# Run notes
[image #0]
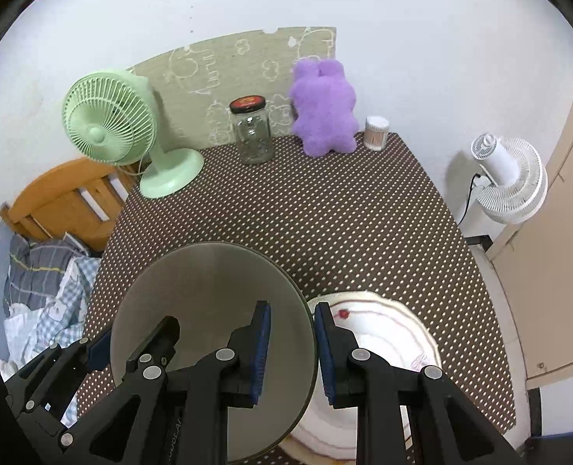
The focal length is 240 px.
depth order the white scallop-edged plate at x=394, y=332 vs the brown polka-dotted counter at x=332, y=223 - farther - The brown polka-dotted counter
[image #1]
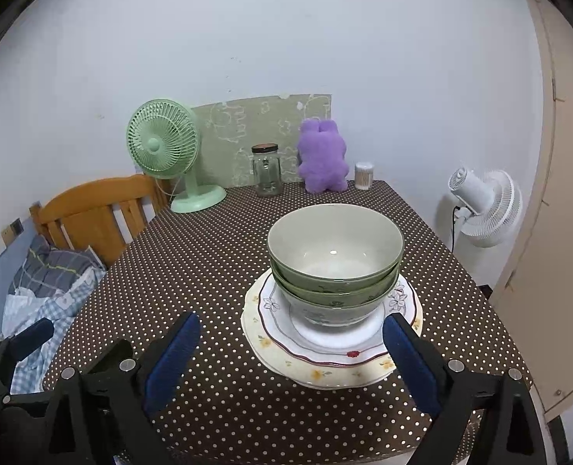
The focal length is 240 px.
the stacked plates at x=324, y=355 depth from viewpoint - 19 centimeters
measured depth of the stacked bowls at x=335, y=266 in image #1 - 24 centimeters
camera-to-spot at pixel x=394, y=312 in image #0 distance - 23 centimeters
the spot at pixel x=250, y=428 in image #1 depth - 16 centimeters
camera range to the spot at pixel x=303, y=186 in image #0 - 44 centimeters
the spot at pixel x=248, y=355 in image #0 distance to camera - 8 centimeters
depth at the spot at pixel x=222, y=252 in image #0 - 13 centimeters
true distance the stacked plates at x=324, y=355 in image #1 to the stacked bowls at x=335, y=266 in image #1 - 9 centimeters
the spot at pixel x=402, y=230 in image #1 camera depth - 45 centimeters
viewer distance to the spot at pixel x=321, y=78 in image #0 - 41 centimeters
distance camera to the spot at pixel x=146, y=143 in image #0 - 35 centimeters
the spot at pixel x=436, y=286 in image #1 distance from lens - 30 centimeters
